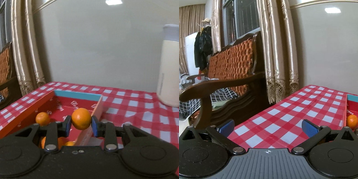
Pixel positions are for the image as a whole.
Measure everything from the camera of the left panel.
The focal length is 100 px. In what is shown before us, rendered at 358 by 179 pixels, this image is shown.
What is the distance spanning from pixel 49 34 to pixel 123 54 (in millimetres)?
454

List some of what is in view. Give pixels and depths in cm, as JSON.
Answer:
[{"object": "tangerine", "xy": [81, 119], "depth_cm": 11.7}]

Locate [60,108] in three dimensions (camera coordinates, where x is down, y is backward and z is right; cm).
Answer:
(6.1, -32.4, -9.5)

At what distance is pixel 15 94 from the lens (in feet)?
2.188

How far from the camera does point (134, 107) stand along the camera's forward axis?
296 mm

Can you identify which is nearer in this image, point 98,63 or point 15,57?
point 98,63

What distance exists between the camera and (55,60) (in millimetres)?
594

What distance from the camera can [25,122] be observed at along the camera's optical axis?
218mm

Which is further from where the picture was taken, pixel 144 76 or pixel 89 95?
pixel 144 76

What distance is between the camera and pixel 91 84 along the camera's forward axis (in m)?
0.544

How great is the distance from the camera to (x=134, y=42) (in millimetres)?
364

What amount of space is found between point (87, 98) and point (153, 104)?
0.714ft

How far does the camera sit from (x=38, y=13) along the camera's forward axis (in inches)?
19.73

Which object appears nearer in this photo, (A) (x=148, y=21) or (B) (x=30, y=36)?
(A) (x=148, y=21)

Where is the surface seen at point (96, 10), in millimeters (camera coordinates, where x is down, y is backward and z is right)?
(-362, -369, 40)

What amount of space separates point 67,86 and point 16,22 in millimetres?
553

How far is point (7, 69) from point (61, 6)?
2.093 ft

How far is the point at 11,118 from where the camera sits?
0.275m
